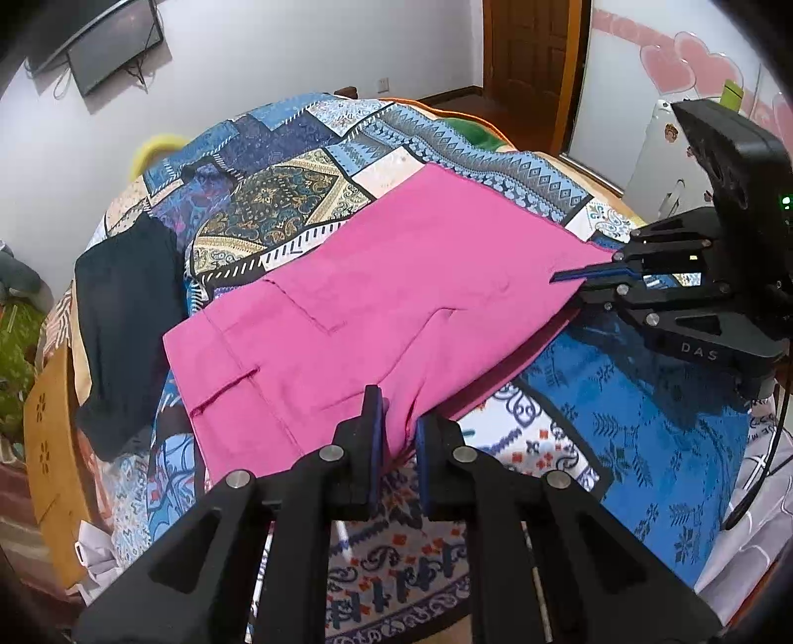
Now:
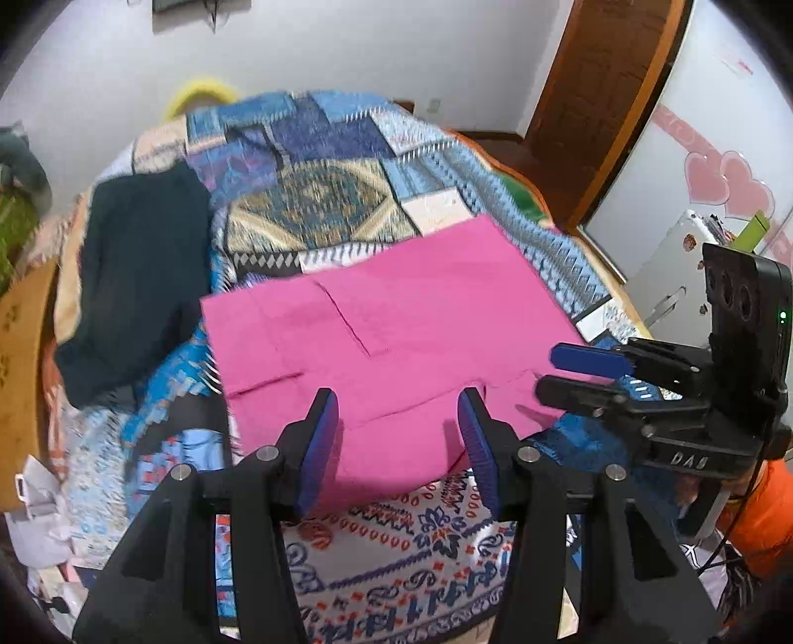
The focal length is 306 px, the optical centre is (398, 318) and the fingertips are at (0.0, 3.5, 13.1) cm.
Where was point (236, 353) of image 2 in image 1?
[195, 372]
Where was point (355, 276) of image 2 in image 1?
[309, 257]
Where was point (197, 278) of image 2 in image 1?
[171, 310]
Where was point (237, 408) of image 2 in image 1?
[199, 423]
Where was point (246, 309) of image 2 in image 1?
[201, 328]
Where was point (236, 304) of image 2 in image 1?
[192, 327]
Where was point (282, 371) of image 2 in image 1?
[237, 374]
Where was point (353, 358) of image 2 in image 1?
[311, 339]
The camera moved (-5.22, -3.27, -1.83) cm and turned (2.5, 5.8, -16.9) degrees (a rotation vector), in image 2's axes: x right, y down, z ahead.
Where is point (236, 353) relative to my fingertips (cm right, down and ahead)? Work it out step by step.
In image 1: (195, 372)
Lens distortion: too large to triangulate
Depth by eye ≈ 18.2 cm
Right of the camera ≈ -10.8 cm
Down from the camera ≈ 2.3 cm
From the fingertips = (right, down, depth) - fingertips = (-10.8, 2.3, 18.2) - (0.0, 3.5, 13.1) = (-10.8, -1.2, 5.1) cm
Between the fingers? no
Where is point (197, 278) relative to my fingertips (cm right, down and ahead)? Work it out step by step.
In image 1: (171, 310)
Lens distortion: too large to triangulate
Depth by eye ≈ 24.9 cm
Right of the camera ≈ -19.6 cm
Down from the camera ≈ -3.9 cm
From the fingertips = (right, down, depth) - fingertips = (-19.6, -3.9, 24.9) - (0.0, 3.5, 13.1) = (-19.6, -7.4, 11.8) cm
Between the fingers? no
